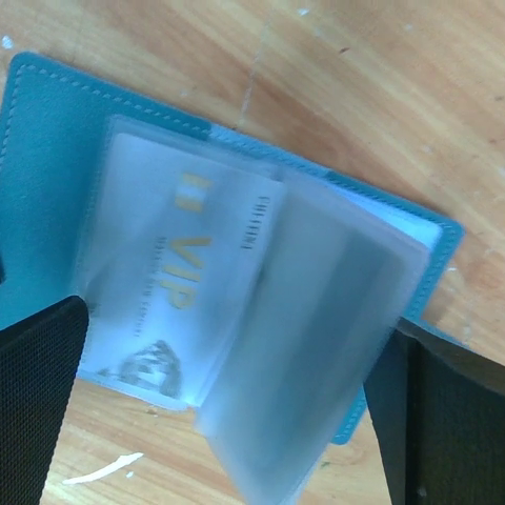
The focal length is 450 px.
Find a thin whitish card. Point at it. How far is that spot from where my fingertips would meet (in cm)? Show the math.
Where the fingertips would meet: pixel (219, 309), depth ≈ 14.9 cm
Thin whitish card: pixel (187, 207), depth ≈ 14.1 cm
Forward = object depth − fingertip depth = 14.1 − 14.9 = -0.8 cm
Right of the fingertips ≈ -1.0 cm
Down from the fingertips ≈ -3.3 cm
Distance = √(forward² + right² + down²) = √((-0.8)² + (-1.0)² + (-3.3)²) = 3.5 cm
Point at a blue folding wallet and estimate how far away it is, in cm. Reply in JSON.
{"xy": [60, 105], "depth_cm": 13.5}
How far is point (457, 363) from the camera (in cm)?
8.9
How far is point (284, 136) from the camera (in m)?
0.152
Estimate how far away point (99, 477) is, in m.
0.187
